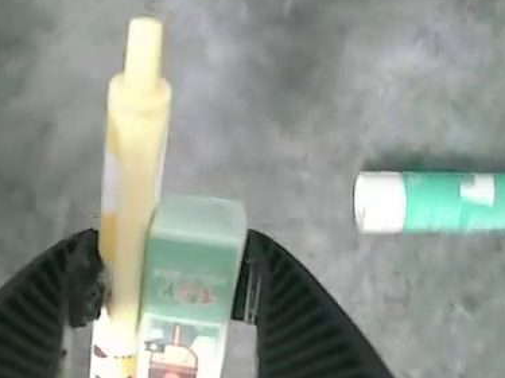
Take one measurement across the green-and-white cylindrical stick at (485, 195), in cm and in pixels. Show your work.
Physical size ≈ 1.9 cm
Edge pixels: (485, 173), (485, 230)
Size in pixels = 230 - 173 = 57 px
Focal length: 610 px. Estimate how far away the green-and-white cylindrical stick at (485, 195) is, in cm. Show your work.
Distance from the camera = focal length * physical size / size in pixels = 610 * 1.9 / 57 = 20.3 cm
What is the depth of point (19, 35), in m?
0.204
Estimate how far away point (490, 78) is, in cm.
20.1
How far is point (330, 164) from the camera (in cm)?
21.3
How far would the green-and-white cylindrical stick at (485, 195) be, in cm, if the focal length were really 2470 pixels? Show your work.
Distance from the camera = focal length * physical size / size in pixels = 2470 * 1.9 / 57 = 82.3 cm
